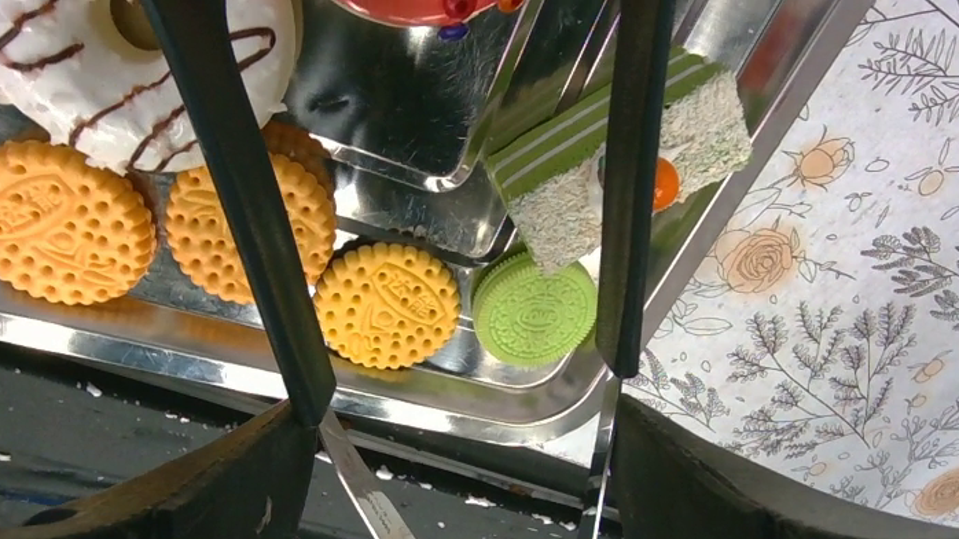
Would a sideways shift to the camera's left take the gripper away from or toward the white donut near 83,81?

toward

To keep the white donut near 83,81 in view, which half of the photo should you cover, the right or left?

right

